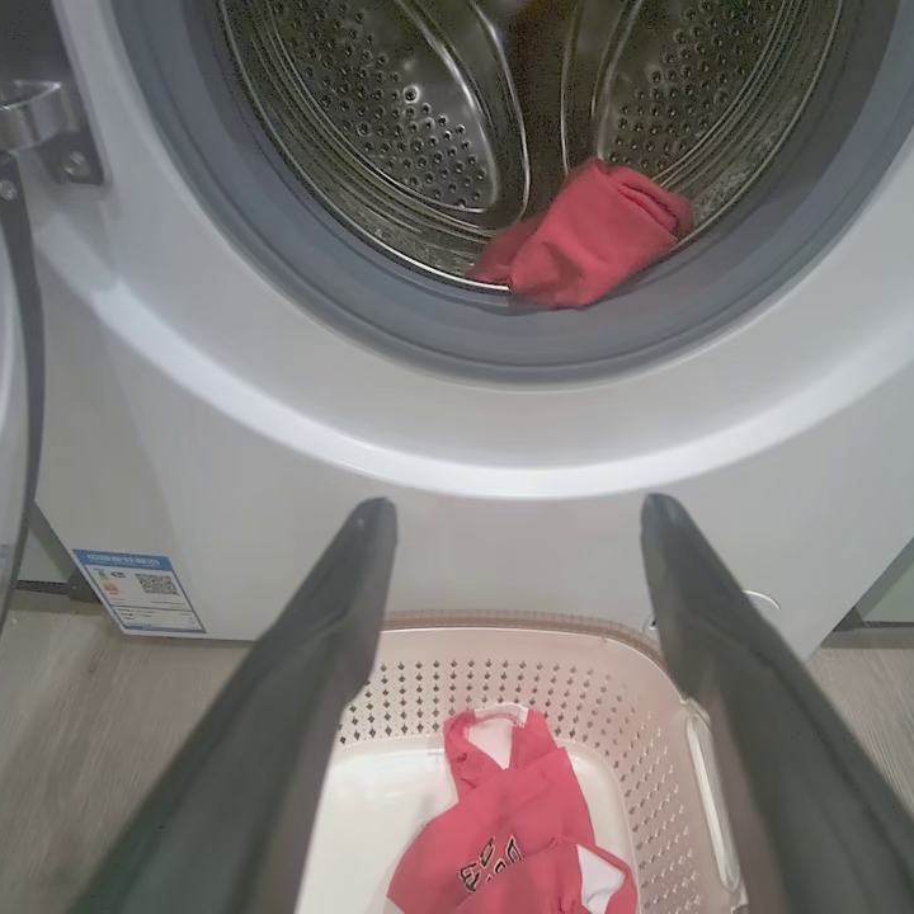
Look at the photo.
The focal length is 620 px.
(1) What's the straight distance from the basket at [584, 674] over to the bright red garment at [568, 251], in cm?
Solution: 30.1
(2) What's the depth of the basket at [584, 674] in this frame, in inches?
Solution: 18.5
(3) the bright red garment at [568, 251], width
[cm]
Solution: 6.1
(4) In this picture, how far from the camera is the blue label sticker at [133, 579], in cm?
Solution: 47.6
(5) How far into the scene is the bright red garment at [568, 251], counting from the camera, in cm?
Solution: 36.8
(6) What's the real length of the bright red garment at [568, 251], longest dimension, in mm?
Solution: 101
